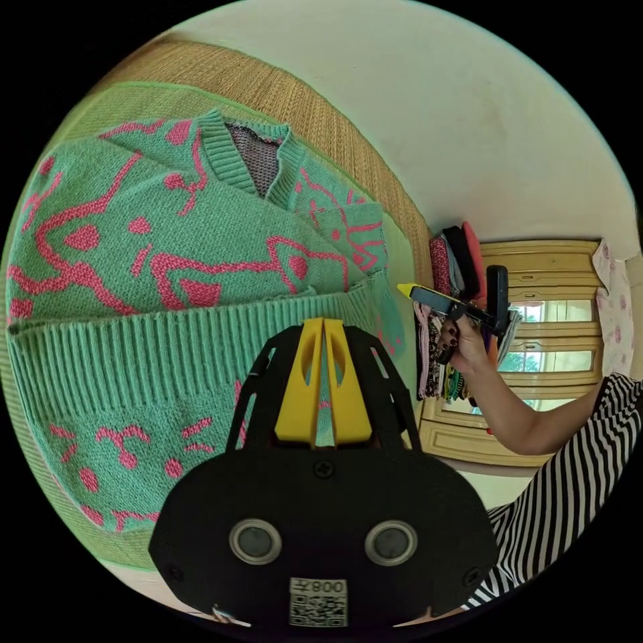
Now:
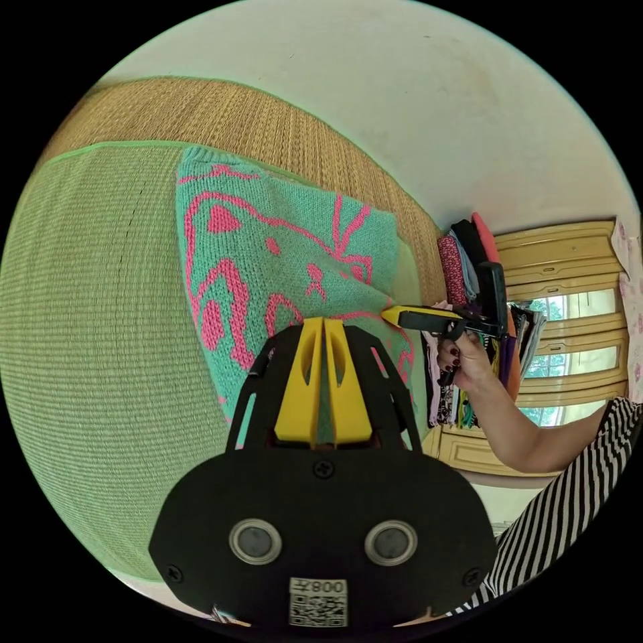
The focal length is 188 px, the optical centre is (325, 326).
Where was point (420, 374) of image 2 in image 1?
[411, 352]
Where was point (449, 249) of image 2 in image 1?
[439, 249]
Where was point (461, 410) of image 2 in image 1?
[447, 383]
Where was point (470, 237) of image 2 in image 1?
[459, 241]
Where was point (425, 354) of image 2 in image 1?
[417, 332]
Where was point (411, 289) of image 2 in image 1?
[408, 277]
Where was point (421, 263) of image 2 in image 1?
[416, 257]
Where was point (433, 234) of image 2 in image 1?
[426, 235]
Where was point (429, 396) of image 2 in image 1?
[419, 371]
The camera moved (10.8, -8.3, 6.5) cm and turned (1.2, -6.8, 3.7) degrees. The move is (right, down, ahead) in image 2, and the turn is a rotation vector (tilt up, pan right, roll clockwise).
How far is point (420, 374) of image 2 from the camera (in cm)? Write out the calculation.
Same point in image 1: (411, 352)
Lens distortion: too large to triangulate
Depth ≈ 57.0 cm
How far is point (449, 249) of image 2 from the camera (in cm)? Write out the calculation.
Same point in image 1: (439, 249)
Lens distortion: too large to triangulate
Depth ≈ 81.5 cm
